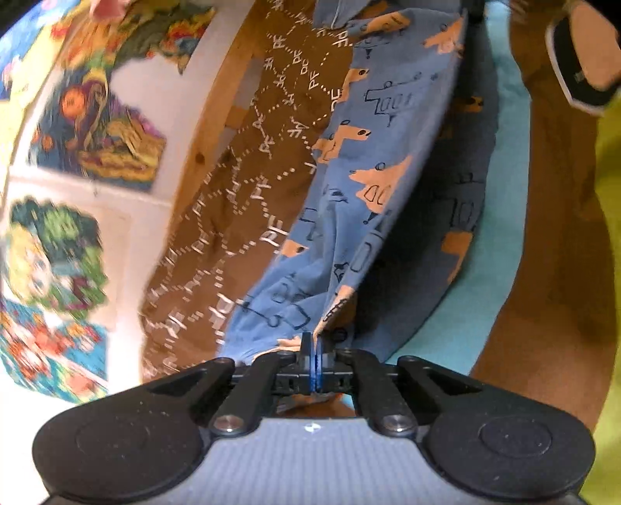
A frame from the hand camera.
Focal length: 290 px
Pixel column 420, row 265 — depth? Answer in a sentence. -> In this image, the depth of pixel column 420, row 265 is roughly 6.9 in.
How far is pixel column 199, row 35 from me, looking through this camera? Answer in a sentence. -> Pixel column 199, row 35 is at a depth of 19.0 in.
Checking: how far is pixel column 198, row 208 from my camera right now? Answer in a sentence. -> In this image, the depth of pixel column 198, row 208 is roughly 16.8 in.
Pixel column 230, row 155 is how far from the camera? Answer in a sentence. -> In camera coordinates, pixel column 230, row 155 has a depth of 18.5 in.
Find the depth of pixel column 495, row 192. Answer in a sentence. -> Pixel column 495, row 192 lies at roughly 5.8 in from the camera.
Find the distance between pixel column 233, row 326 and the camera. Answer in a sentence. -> The distance from the camera to pixel column 233, row 326 is 9.3 in.
